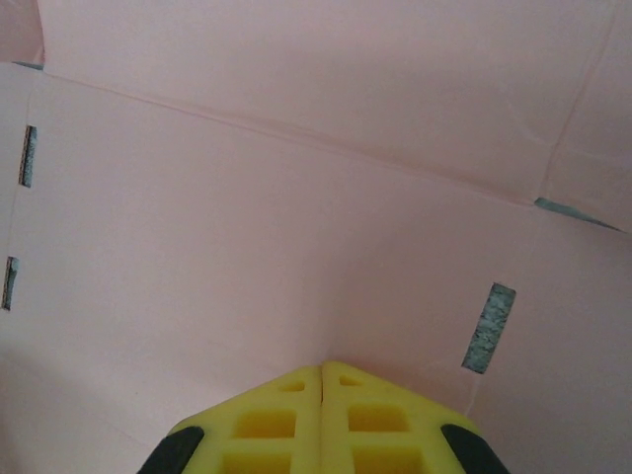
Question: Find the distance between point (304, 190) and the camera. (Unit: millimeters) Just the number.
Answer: 95

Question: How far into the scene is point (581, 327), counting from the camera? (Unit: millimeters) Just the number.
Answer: 78

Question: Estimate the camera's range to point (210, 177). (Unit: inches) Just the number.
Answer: 4.1

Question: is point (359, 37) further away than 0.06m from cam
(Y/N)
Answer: Y

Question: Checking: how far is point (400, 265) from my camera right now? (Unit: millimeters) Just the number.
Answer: 89

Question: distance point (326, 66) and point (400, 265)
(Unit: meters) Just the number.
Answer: 0.050

